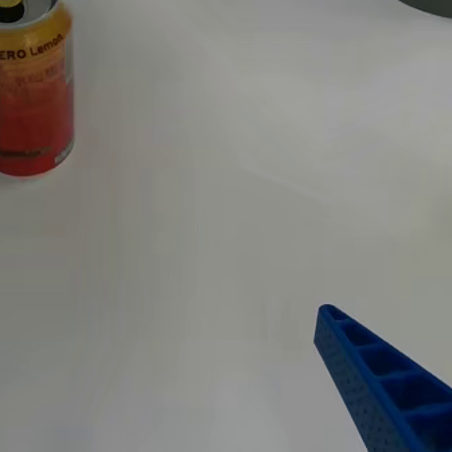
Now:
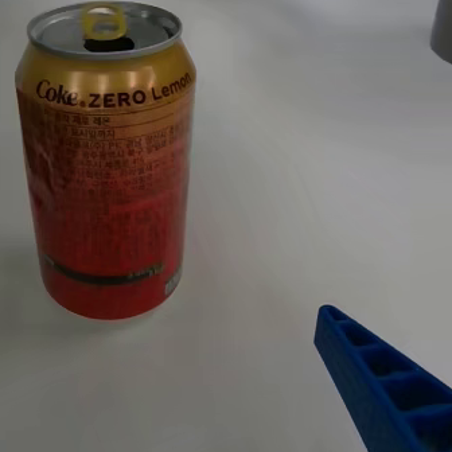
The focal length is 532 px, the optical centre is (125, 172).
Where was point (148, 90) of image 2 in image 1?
[27, 50]
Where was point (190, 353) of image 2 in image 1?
[66, 202]
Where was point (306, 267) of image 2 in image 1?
[164, 150]
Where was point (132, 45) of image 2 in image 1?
[22, 12]
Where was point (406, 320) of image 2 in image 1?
[216, 195]
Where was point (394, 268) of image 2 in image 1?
[226, 157]
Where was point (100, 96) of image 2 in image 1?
out of view
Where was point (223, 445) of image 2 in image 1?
[71, 258]
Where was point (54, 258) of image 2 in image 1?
out of view
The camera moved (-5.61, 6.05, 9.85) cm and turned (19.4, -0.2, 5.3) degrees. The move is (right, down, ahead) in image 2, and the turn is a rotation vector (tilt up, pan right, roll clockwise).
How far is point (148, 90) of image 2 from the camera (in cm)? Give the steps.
Same point in image 1: (27, 50)
Lens distortion: small
Without the rotation = (27, 50) rotated by (-19.4, 0.2, -5.3) degrees = (28, 242)
Parallax in y = 242 - 90 = 152 px
Pixels from centre = 242 - 172 = 70 px
Depth = (focal length × move down - pixels from centre × move ahead) / parallax = (532 × 6.05 - 70 × 9.85) / 152 = (3218.6 - 689.5) / 152 = 2529.1 / 152 = 16.6 cm
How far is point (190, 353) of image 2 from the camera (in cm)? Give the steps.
Same point in image 1: (66, 202)
Lens distortion: small
Without the rotation = (66, 202) rotated by (-19.4, 0.2, -5.3) degrees = (75, 399)
Parallax in x = 75 - 190 = -115 px
Pixels from centre = 75 - 125 = -50 px
Depth = (focal length × move right - pixels from centre × move ahead) / parallax = (532 × (-5.61) - (-50) × 9.85) / (-115) = (-2984.52 - (-492.5)) / (-115) = -2492.02 / (-115) = 21.7 cm
